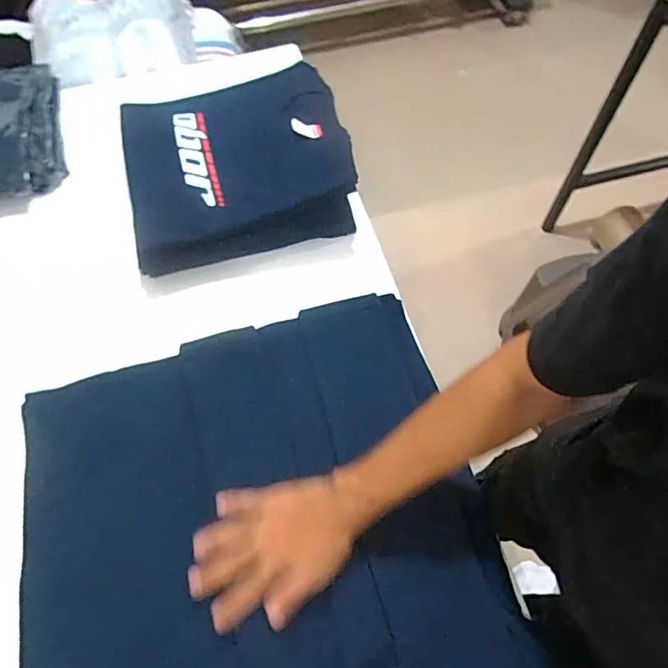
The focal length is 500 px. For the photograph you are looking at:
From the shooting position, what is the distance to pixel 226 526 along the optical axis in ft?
1.82

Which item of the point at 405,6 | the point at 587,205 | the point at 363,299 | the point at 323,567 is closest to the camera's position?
the point at 323,567

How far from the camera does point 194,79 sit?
1.01 metres

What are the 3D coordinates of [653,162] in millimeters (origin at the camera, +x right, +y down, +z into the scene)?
(1064, -572, 1641)

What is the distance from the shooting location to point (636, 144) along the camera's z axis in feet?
5.15

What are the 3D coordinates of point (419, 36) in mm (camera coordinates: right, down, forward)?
(410, -1430, 2381)

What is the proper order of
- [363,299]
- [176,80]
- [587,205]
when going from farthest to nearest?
[587,205], [176,80], [363,299]

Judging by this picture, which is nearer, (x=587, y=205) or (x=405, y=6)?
(x=587, y=205)

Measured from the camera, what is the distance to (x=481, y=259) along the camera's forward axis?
1869mm

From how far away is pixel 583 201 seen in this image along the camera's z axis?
1742 mm

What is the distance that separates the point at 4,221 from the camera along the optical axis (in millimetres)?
820

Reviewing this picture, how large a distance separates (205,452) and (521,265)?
60.69 inches

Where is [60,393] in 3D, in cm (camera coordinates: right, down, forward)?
(-35.9, 7.9, 65.7)

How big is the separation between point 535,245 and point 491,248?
0.16m

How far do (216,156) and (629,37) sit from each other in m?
1.80

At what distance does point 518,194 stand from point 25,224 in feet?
5.73

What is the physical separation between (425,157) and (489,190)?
12.62 inches

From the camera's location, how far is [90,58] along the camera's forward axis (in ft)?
3.16

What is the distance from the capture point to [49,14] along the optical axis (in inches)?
41.59

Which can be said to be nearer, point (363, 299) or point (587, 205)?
point (363, 299)

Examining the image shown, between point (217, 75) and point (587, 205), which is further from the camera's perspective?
point (587, 205)

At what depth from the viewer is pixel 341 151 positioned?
75.5 centimetres

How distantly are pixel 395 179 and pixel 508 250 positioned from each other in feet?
1.61
